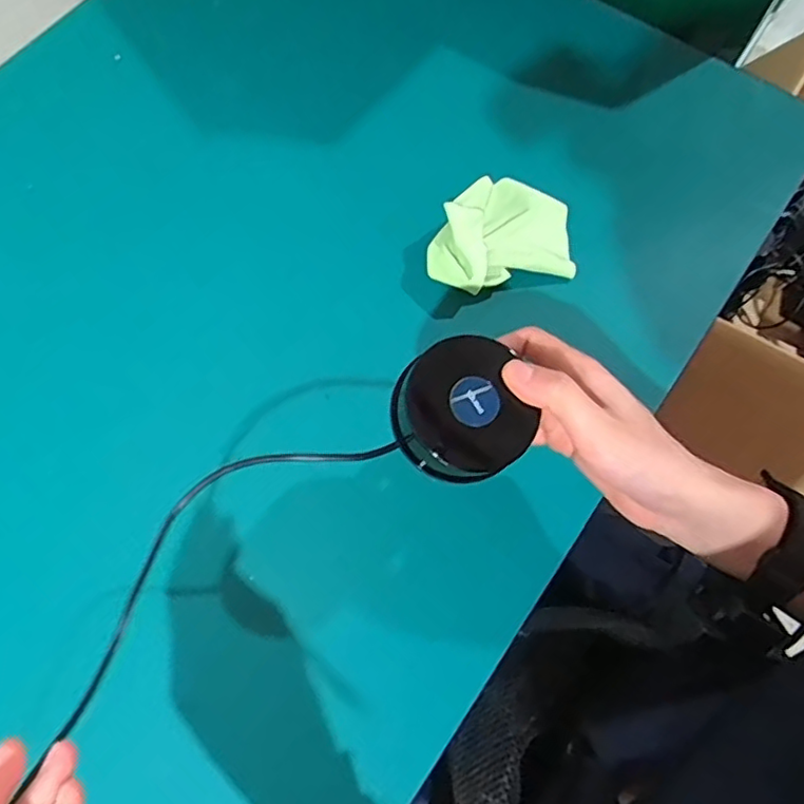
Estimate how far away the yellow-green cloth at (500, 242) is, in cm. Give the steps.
Edges: (425, 265), (575, 265)
Physical size: about 11.0 cm
Apparent size = 575 - 425 = 150 px
Focal length: about 650 px
Distance from the camera = focal length * physical size / apparent size = 650 * 11.0 / 150 = 47.7 cm
